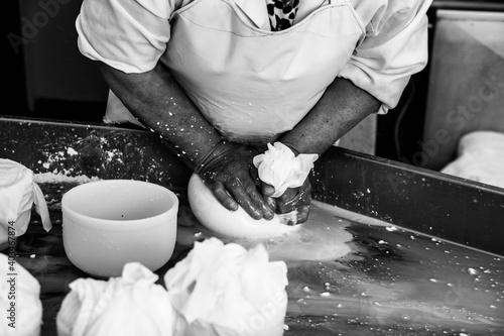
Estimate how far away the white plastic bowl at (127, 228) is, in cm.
124.3
